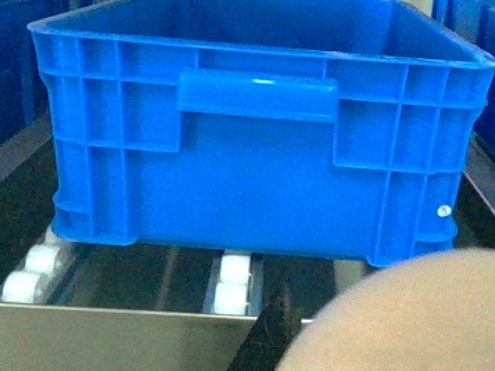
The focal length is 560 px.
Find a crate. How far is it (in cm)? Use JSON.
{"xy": [226, 121], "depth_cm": 37.9}
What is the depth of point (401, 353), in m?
0.074
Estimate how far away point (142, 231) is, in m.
0.422
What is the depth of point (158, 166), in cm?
39.8
